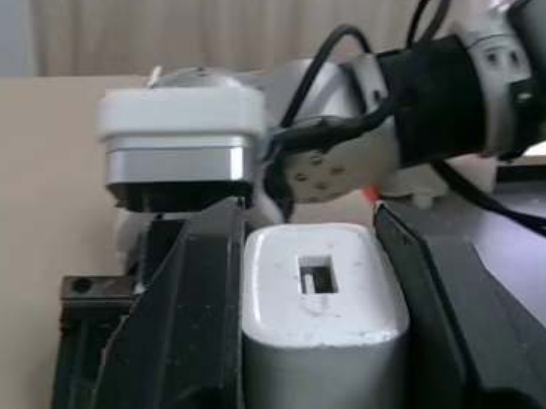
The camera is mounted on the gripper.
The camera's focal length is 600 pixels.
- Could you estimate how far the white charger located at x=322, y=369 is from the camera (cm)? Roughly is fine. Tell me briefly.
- Somewhere near 7 cm.
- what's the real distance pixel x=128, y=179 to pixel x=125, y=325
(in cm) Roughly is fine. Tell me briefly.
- I'd say 10 cm.
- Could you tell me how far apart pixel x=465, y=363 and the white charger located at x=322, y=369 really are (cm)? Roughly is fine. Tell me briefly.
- The distance is about 2 cm.
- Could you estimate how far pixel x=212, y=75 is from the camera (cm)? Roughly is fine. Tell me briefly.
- 18 cm.
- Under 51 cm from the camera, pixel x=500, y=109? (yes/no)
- Yes.
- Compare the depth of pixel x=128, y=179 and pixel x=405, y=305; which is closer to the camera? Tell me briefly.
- Pretty sure it's pixel x=405, y=305.
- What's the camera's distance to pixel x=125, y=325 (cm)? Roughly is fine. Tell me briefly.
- It's 7 cm away.
